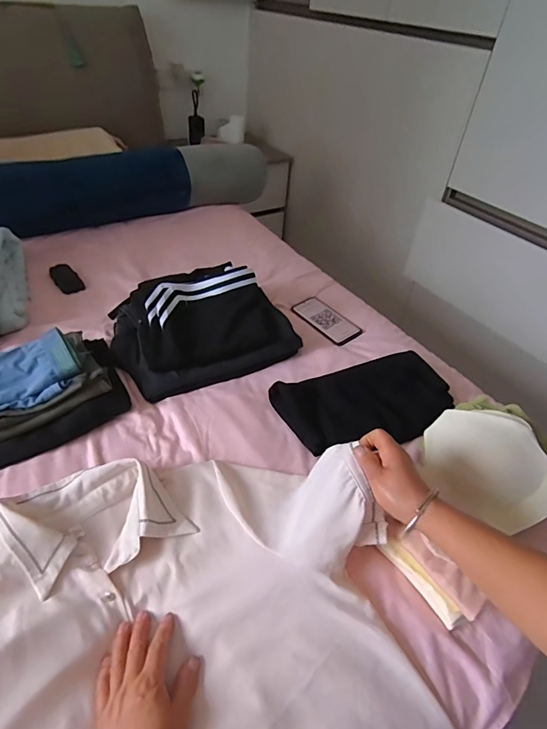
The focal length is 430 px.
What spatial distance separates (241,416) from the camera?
0.72m

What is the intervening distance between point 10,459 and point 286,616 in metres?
0.46

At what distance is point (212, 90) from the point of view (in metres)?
1.95

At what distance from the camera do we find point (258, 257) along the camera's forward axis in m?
1.12

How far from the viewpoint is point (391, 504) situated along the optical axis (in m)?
0.47

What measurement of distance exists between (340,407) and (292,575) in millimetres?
298

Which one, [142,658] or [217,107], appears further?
[217,107]

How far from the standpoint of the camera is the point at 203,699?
446mm

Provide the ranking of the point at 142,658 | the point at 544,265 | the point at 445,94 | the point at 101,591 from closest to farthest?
the point at 142,658 < the point at 101,591 < the point at 544,265 < the point at 445,94

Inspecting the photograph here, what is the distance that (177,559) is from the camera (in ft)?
1.79

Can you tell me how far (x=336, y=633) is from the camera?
493mm

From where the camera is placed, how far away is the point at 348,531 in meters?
0.51

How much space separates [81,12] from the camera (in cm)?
137.6

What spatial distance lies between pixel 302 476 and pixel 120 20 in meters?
1.67

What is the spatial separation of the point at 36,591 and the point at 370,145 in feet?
6.00

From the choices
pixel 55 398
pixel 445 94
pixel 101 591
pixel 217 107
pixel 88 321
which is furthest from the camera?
pixel 217 107

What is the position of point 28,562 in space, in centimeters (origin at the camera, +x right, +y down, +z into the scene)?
(-29.3, 23.7, 51.0)

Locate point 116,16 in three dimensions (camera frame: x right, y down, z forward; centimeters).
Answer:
(-53.1, -117.8, 143.9)

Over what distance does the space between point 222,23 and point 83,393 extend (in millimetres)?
1889

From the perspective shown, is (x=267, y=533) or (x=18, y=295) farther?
(x=18, y=295)

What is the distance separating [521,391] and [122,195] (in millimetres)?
1330

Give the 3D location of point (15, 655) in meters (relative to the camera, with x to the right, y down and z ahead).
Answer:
(-0.273, 0.308, 0.449)
